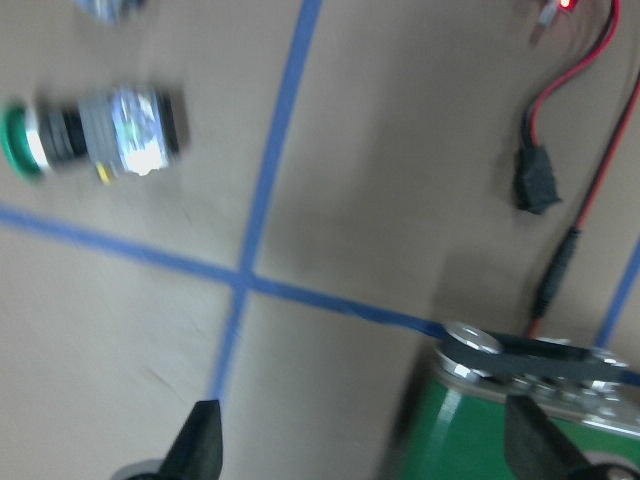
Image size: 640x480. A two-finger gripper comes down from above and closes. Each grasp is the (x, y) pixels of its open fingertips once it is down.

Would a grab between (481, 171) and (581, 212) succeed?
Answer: Yes

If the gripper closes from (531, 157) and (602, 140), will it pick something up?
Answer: No

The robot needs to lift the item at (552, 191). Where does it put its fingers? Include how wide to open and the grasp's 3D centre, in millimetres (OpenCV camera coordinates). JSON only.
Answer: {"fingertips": [[495, 180], [562, 155]], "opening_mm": 42, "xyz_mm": [121, -43, 272]}

